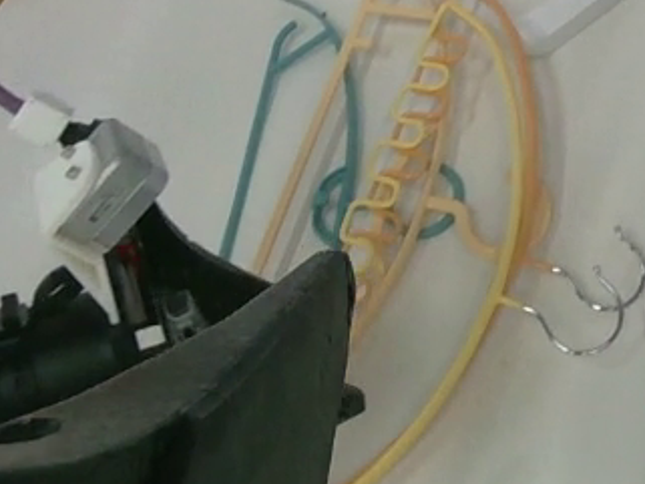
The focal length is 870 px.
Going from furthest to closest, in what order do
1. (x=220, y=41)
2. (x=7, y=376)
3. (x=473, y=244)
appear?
(x=220, y=41) → (x=473, y=244) → (x=7, y=376)

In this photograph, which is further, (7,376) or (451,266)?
(451,266)

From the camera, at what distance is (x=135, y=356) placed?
1.343ft

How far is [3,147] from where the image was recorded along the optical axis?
0.842 m

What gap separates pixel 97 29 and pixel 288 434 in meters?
0.801

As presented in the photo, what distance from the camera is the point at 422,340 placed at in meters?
0.577

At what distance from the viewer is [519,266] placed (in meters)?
0.564

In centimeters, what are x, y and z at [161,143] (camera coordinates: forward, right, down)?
(75.6, -12.8, -8.3)

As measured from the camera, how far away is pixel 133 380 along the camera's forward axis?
96 millimetres

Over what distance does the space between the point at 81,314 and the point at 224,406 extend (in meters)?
0.339

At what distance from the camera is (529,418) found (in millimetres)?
525

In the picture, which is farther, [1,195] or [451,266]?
[1,195]

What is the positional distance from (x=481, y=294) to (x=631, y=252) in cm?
10.3

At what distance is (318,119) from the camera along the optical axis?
27.22 inches

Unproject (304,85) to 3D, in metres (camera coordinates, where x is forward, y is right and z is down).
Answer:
(0.712, -0.012, -0.127)

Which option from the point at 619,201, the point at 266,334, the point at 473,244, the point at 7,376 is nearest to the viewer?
the point at 266,334

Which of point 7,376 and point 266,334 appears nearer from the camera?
point 266,334

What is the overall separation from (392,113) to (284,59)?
129 mm

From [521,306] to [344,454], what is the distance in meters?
0.146

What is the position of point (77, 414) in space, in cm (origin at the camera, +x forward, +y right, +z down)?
(9.0, -2.2, 1.6)

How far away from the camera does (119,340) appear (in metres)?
0.408

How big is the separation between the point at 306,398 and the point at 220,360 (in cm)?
2.4

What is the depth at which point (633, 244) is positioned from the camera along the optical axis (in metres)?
0.534
